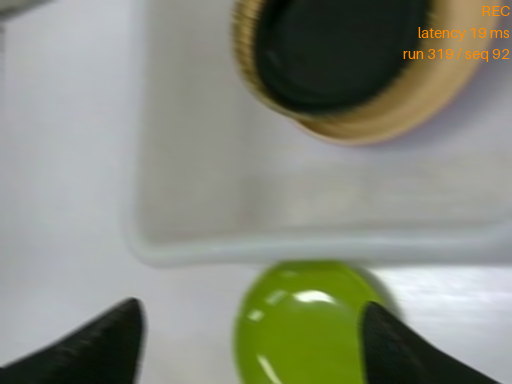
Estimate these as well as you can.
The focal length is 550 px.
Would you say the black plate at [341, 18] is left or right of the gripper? right
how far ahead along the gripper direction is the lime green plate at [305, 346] 15.3 cm
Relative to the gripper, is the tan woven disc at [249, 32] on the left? yes
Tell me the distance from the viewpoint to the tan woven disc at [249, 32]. 48.1 cm
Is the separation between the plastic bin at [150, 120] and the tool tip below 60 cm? yes
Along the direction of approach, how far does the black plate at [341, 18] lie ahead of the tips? 33.9 cm
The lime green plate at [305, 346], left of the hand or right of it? right
